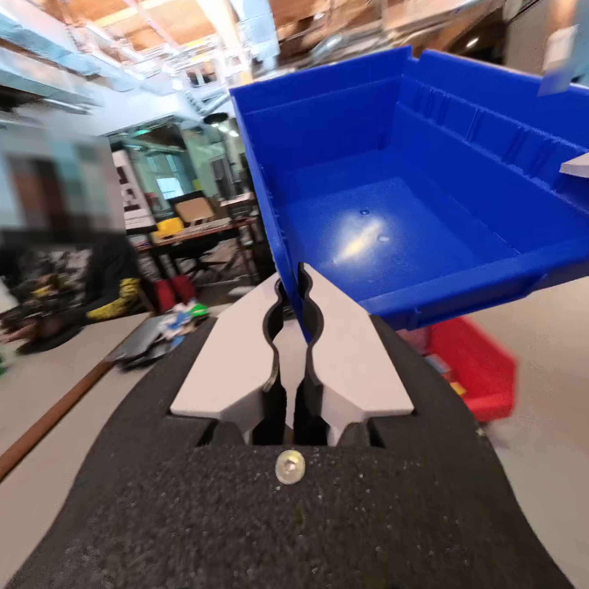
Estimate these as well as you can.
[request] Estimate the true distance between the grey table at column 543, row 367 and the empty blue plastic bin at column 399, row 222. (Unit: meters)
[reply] 0.350
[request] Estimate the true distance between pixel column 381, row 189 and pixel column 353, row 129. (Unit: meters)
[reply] 0.098
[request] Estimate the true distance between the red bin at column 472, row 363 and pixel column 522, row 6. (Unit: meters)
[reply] 7.612
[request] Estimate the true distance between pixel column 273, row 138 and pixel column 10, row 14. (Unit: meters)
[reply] 4.064
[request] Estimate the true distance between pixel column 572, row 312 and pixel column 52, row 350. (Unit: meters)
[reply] 1.335
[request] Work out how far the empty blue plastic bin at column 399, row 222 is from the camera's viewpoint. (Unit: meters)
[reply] 0.252
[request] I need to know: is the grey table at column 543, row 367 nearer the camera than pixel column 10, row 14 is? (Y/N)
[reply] Y
